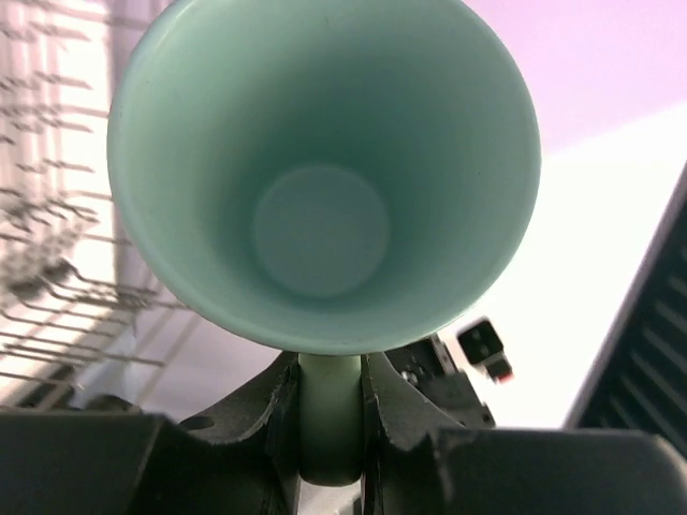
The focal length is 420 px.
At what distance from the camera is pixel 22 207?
52.0 cm

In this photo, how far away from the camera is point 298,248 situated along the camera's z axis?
159 mm

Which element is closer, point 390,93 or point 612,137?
point 390,93

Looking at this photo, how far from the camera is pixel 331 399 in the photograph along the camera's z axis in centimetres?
11.3

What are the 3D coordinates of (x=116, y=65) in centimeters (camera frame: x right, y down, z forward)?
(-37.5, -31.3, 66.3)

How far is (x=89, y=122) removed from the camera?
24.60 inches

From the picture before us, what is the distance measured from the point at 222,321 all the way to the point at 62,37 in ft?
2.170

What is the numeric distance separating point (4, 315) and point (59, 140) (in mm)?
244

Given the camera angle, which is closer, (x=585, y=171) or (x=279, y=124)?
(x=279, y=124)

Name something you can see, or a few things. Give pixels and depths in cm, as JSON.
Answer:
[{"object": "handle", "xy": [327, 413], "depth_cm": 11.3}]

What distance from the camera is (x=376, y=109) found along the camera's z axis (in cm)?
14.2

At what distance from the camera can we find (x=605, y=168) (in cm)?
71.9

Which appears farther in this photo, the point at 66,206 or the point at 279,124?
the point at 66,206

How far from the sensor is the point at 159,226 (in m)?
0.095

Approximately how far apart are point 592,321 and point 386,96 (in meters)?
0.872

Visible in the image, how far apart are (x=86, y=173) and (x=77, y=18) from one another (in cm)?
21.1

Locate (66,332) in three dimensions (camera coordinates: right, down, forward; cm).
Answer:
(-44.9, 11.2, 65.3)

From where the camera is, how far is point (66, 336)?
65.5cm
